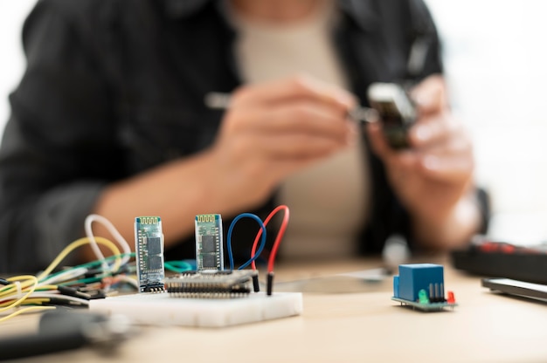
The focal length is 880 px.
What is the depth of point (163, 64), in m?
0.86
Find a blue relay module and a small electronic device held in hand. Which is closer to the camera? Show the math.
Blue relay module: pixel (422, 287), depth ≈ 42.6 cm
Small electronic device held in hand: pixel (393, 112), depth ≈ 70.9 cm
Compare the depths: 42.6 < 70.9
Closer to the camera: blue relay module
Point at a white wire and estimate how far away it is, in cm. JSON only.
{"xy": [112, 232], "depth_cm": 58.0}
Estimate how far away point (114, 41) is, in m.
0.86
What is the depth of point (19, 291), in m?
0.46
